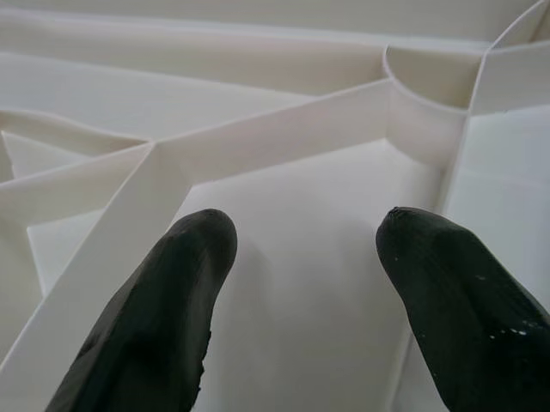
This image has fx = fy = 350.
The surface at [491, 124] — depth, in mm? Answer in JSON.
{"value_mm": 142}
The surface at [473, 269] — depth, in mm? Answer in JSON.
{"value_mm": 64}
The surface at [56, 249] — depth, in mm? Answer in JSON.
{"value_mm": 155}
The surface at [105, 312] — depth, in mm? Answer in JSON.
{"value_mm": 62}
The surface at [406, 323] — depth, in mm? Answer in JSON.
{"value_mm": 97}
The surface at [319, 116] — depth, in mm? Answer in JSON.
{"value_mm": 151}
